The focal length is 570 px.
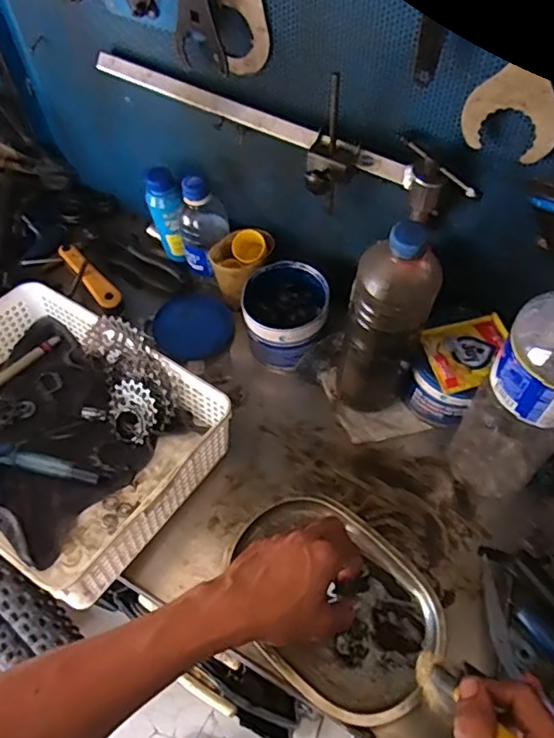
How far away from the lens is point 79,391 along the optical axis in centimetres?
69.5

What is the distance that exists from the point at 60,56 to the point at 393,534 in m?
0.663

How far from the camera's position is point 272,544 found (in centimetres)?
47.7

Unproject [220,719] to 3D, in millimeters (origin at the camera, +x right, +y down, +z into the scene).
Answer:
(-120, 746, 1225)

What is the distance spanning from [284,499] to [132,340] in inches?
9.52

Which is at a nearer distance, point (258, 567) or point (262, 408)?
point (258, 567)

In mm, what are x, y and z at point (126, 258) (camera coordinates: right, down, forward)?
(-209, -153, 799)

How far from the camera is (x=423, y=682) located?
1.478 feet

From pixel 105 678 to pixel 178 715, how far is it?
3.192 ft

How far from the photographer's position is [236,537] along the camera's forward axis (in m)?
0.589

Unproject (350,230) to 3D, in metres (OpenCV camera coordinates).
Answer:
(0.083, -0.155, 0.644)

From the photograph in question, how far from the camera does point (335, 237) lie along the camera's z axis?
0.663 meters

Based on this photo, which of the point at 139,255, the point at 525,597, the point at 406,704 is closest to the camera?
the point at 406,704

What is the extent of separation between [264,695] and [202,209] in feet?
2.171

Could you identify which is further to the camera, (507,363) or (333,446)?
(333,446)

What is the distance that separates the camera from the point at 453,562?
0.589m

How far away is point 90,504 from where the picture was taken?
1.986 feet

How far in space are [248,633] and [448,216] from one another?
417mm

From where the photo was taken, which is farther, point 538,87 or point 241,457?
point 241,457

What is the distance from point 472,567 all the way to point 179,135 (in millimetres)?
581

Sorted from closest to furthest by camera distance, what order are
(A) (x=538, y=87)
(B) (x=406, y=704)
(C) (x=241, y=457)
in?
(A) (x=538, y=87)
(B) (x=406, y=704)
(C) (x=241, y=457)

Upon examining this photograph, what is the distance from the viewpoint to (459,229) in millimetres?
571

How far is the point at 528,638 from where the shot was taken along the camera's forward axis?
1.766ft
